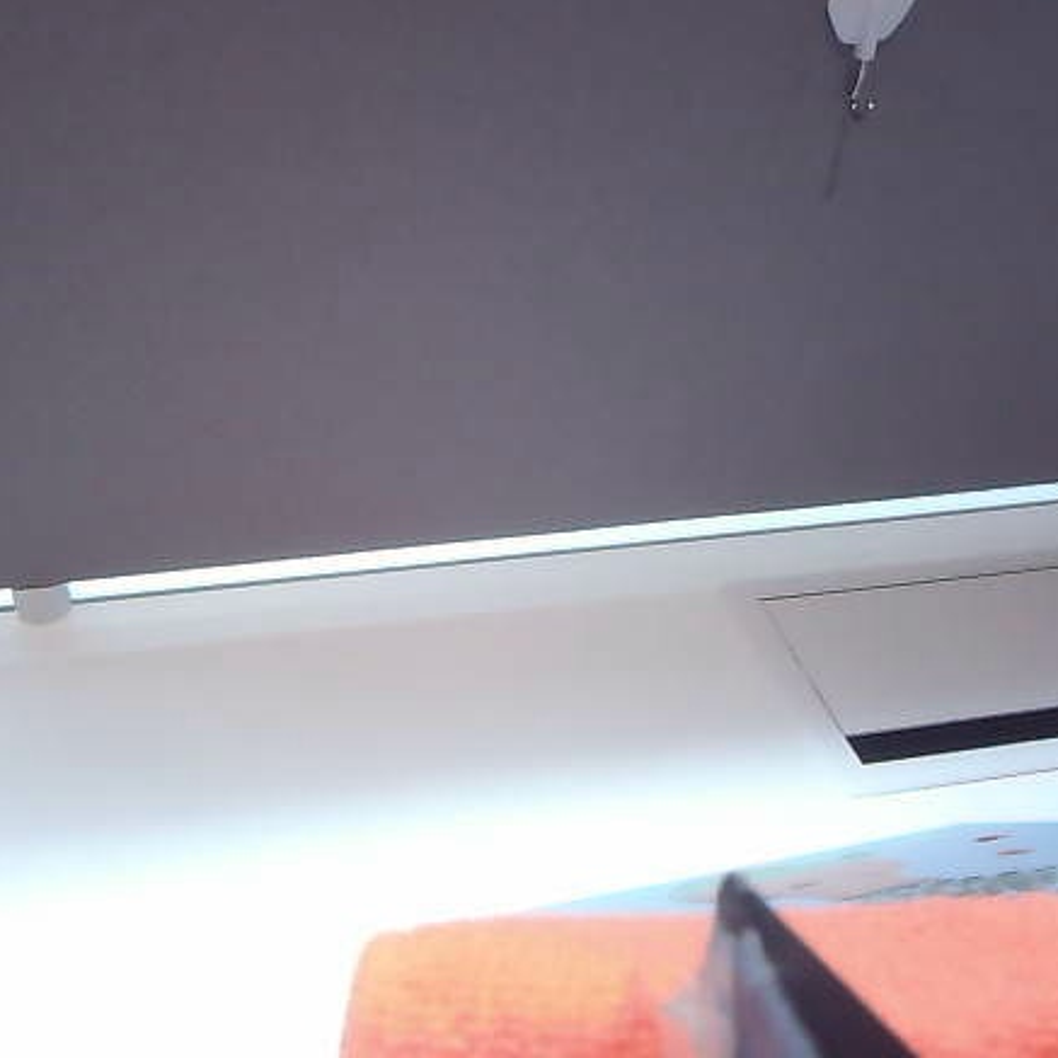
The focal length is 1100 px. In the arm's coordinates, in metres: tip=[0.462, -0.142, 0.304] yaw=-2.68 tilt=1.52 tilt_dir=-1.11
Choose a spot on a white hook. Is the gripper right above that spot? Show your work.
White hook: pixel (870, 1)
Spot straight below the gripper: below the image
Error right in the image ≈ 0.165 m
Error up in the image ≈ 0.341 m
Image right, in the arm's axes = (cos(yaw), sin(yaw)) = (cos(-2.68), sin(-2.68)) = (-0.895, -0.445)
Image up, in the arm's axes = (-sin(yaw), cos(yaw)) = (0.445, -0.895)
Move = error right × image right + error up × image up = 0.165 × (-0.895, -0.445) + 0.341 × (0.445, -0.895) = (0.004, -0.379) m
New position = tip + move = (0.462, -0.142) + (0.004, -0.379) = (0.466, -0.521) m
Length of the move = √(0.004² + (-0.379)²) = 0.379 m
Lined up (within 0.02 m)? 0.379 ≥ 0.02, so no
